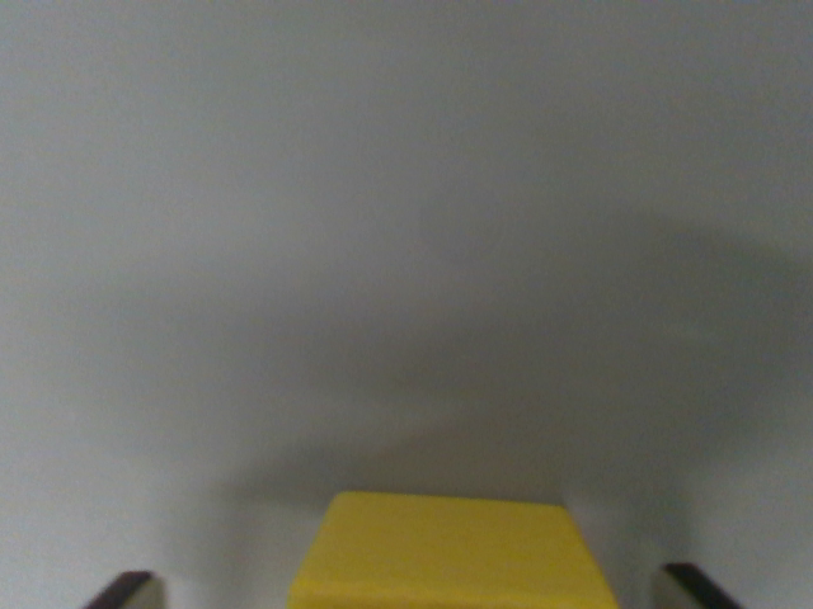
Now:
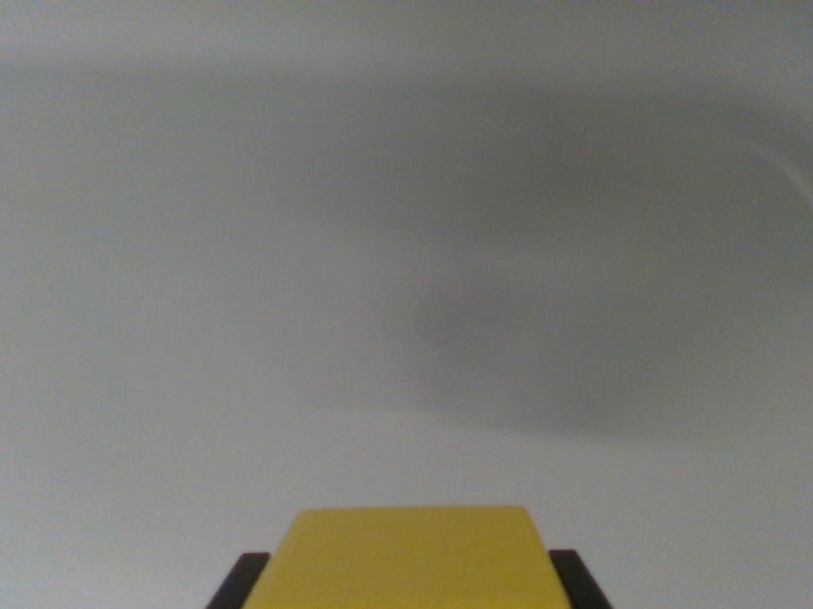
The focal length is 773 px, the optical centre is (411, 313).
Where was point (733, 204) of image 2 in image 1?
out of view
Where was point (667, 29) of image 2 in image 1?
out of view
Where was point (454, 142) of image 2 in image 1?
out of view
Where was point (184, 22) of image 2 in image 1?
out of view
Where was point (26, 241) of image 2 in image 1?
out of view
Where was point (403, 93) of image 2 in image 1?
out of view
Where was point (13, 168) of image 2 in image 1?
out of view
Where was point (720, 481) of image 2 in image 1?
out of view
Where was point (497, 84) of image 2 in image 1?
out of view
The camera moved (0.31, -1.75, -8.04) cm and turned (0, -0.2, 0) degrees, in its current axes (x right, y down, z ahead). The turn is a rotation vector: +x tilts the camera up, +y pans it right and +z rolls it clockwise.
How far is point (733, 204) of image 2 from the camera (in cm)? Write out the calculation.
Match in image 1: out of view, so can't triangulate
Depth by eye ≈ 20.8 cm
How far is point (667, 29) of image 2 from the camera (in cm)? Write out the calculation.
Match in image 1: out of view, so can't triangulate
Depth by eye ≈ 20.3 cm
